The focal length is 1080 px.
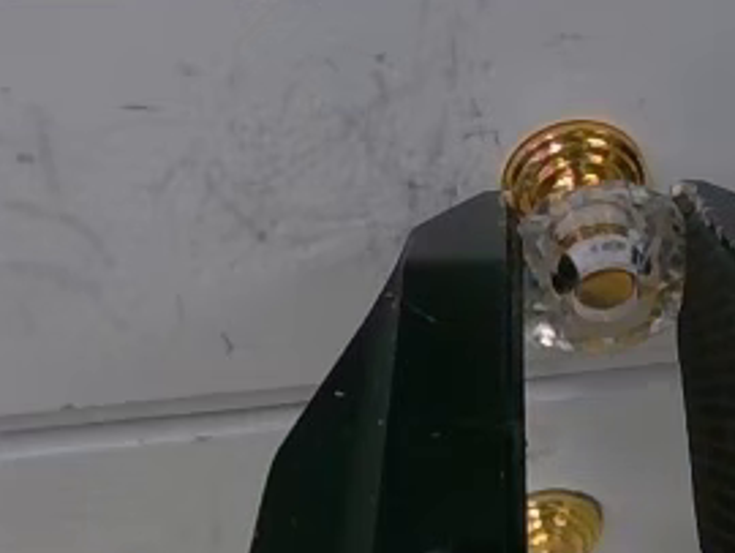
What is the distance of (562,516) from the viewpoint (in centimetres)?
12.6

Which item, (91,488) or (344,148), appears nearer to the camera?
(344,148)

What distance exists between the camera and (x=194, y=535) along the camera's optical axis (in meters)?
0.137

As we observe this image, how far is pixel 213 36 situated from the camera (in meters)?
0.092

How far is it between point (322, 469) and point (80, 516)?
7.3cm

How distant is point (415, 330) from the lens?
74 millimetres

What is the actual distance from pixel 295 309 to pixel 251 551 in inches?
1.89

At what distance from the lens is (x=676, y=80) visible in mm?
95

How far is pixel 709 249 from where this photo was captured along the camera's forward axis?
0.083 m

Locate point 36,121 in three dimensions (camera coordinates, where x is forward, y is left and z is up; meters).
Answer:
(0.097, 0.029, 0.014)

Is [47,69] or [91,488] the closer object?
[47,69]

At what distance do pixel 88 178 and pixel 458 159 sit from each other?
0.112 feet

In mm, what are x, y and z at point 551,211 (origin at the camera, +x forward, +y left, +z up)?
(92, -16, 6)

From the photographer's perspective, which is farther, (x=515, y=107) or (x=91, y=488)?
(x=91, y=488)

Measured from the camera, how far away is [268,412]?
124mm

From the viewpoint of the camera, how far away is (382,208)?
0.104 meters

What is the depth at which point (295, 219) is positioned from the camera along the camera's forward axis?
0.104 m

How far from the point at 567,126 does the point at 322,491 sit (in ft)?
0.146

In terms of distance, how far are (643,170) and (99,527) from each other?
0.079 meters

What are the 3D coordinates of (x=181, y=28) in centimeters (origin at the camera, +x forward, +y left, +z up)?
(9.1, 1.6, 2.1)
